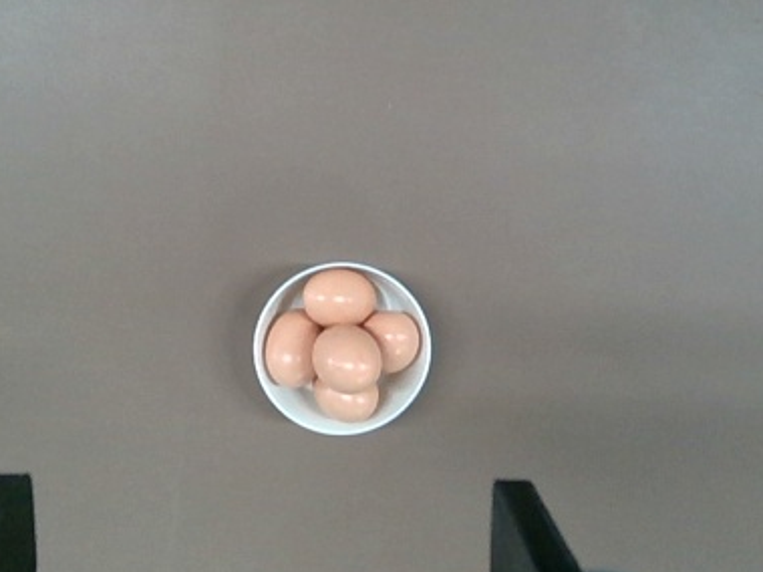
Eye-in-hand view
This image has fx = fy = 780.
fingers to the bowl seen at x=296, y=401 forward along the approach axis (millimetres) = 364
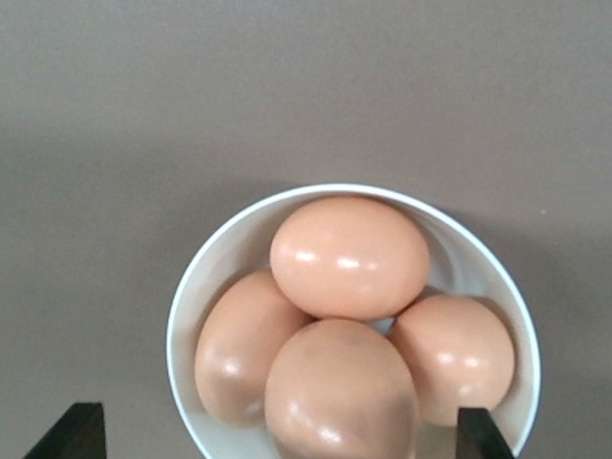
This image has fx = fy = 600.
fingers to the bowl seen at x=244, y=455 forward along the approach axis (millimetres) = 43
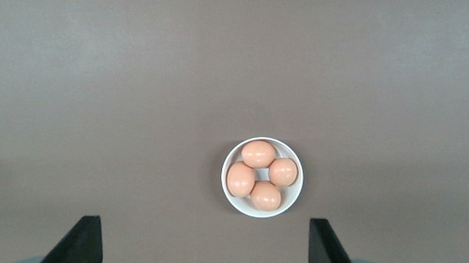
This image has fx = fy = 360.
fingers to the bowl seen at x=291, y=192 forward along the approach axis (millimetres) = 352
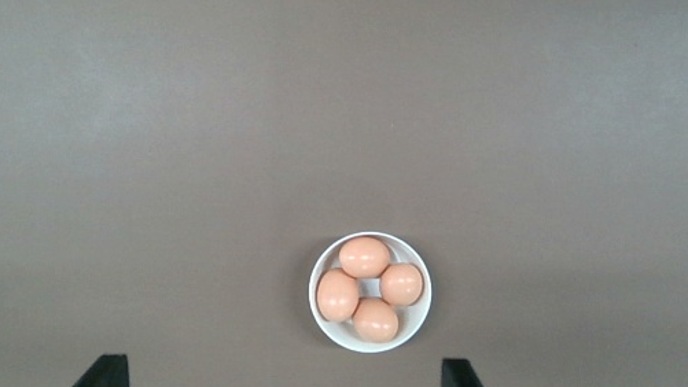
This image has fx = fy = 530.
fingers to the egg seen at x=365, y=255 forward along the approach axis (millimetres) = 351
